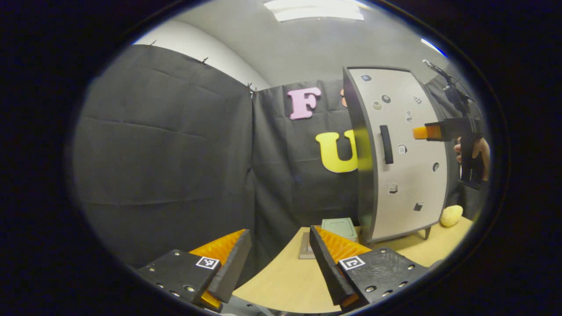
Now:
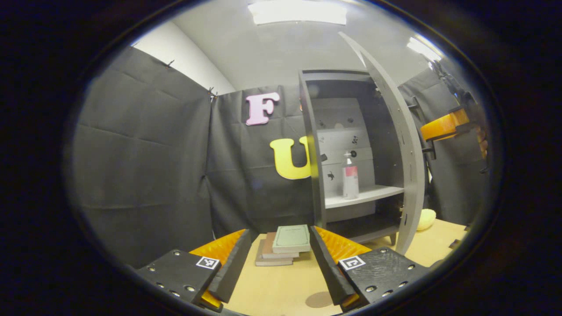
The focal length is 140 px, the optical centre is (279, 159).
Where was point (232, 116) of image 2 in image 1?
[276, 110]
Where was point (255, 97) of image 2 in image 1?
[297, 92]
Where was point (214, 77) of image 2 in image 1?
[248, 73]
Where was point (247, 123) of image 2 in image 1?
[291, 117]
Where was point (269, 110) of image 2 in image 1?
[312, 105]
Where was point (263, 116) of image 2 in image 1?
[307, 110]
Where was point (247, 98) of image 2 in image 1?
[289, 93]
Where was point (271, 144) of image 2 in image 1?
[317, 137]
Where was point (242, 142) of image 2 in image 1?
[287, 136]
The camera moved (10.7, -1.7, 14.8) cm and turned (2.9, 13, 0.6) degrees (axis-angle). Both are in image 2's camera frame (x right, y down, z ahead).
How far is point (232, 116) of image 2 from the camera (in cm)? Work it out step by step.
In image 1: (276, 110)
Lens distortion: too large to triangulate
Depth by eye ≈ 109.0 cm
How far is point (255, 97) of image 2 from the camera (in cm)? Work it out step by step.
In image 1: (297, 92)
Lens distortion: too large to triangulate
Depth by eye ≈ 112.7 cm
